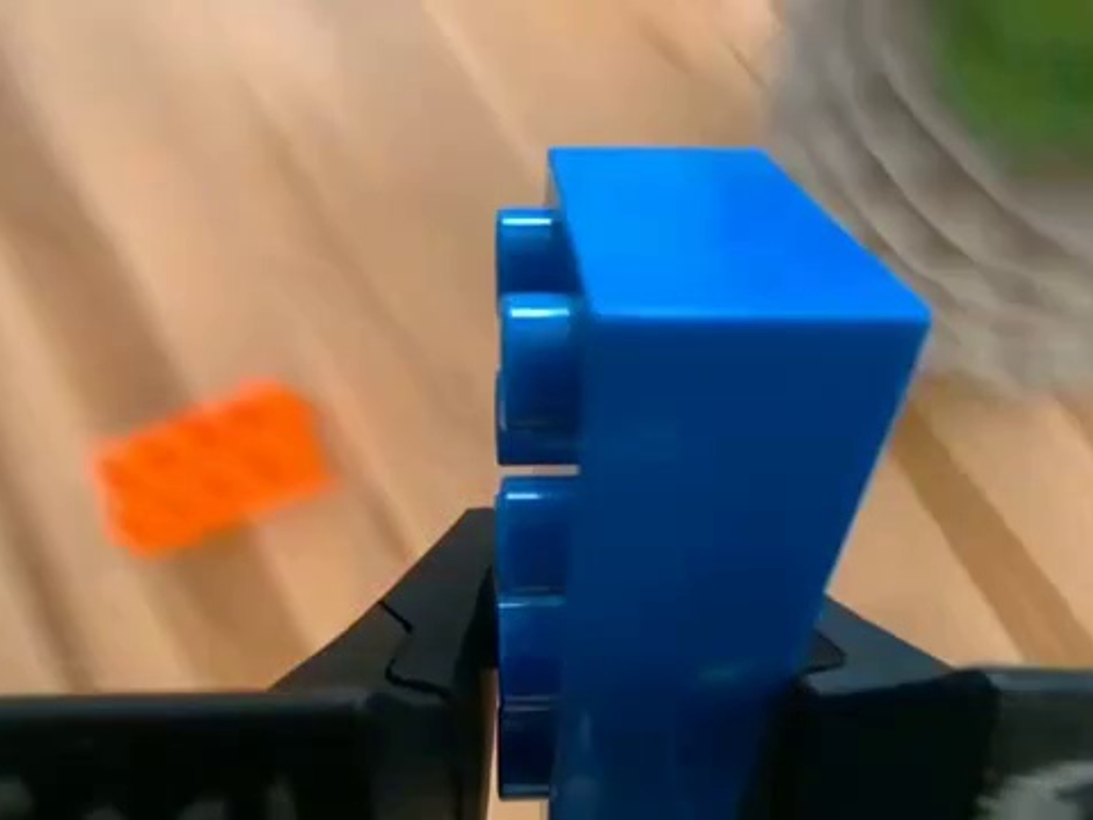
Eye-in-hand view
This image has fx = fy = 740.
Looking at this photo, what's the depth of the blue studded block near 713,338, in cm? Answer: About 4.8 centimetres.
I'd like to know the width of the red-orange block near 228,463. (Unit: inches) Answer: That'd be about 1.4 inches.
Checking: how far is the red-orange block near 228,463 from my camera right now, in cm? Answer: 22.4 centimetres.
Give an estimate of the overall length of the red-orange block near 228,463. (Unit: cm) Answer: It measures roughly 6.8 centimetres.
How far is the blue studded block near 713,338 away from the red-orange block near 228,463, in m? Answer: Around 0.203 metres.
